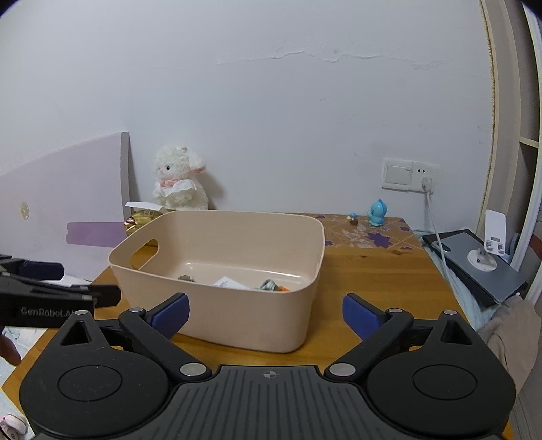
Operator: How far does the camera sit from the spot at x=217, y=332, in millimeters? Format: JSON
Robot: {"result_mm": 293}
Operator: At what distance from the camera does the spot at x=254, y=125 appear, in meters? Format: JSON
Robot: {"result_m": 0.644}
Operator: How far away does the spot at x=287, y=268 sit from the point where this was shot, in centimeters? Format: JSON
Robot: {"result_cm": 45.4}
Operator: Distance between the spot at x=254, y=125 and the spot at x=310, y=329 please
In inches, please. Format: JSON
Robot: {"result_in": 21.3}
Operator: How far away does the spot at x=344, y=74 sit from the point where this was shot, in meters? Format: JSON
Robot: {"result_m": 0.545}
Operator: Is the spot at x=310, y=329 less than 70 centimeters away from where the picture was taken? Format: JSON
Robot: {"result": true}
